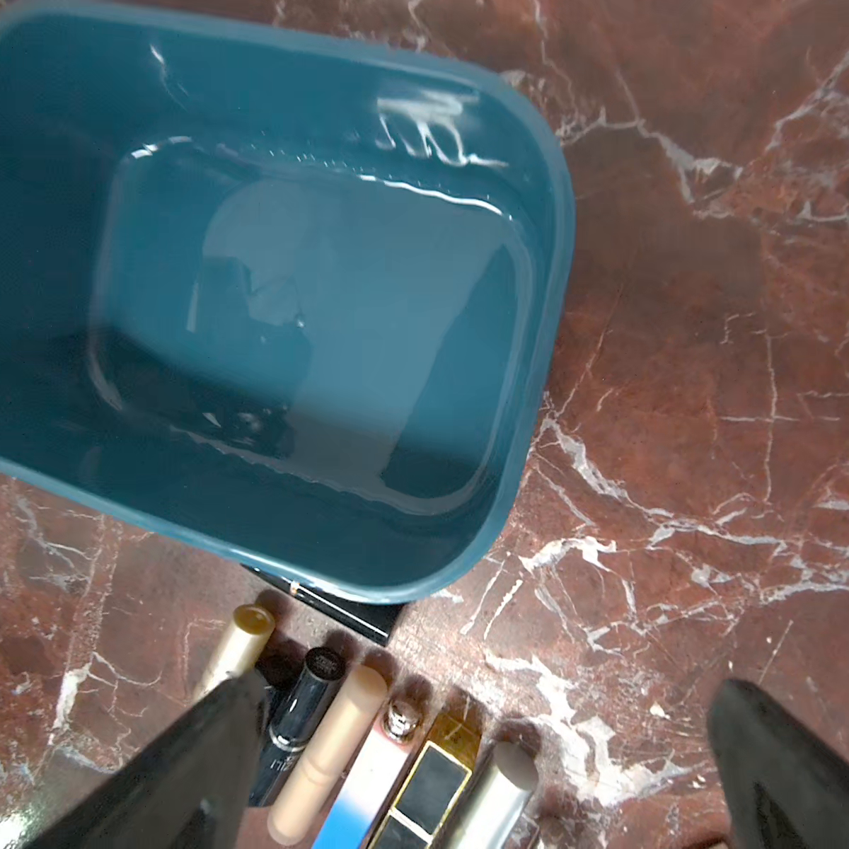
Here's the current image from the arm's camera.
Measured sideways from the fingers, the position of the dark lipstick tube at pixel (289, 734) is 0.093 meters left.
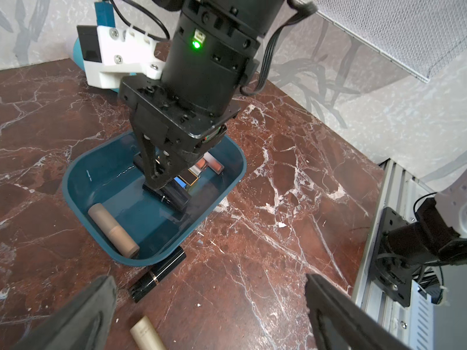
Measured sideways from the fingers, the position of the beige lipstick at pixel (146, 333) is 0.068 meters left.
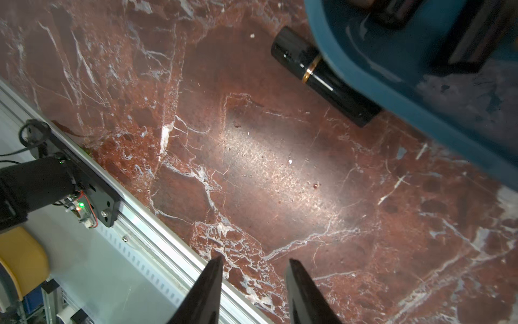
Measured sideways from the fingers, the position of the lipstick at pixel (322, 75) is 0.043 meters right.
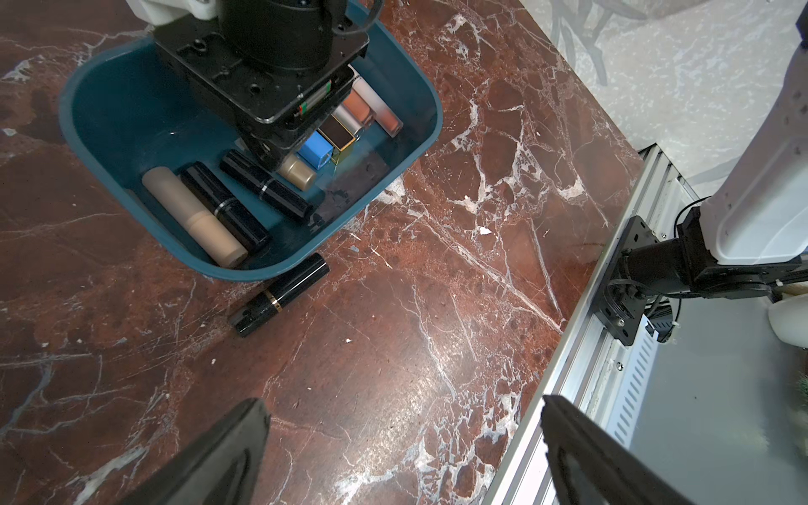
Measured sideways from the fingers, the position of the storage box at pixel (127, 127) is 0.194 meters left.
